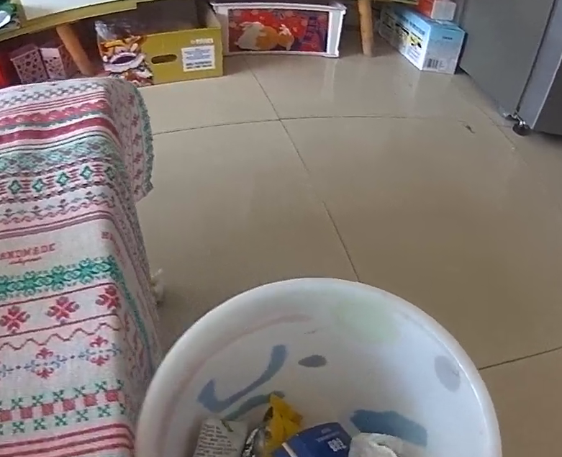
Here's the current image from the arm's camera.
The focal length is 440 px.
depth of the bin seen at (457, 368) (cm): 22.0
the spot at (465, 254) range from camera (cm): 71.2
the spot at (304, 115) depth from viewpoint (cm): 92.8
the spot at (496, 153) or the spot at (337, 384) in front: spot at (337, 384)
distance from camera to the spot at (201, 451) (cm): 24.7
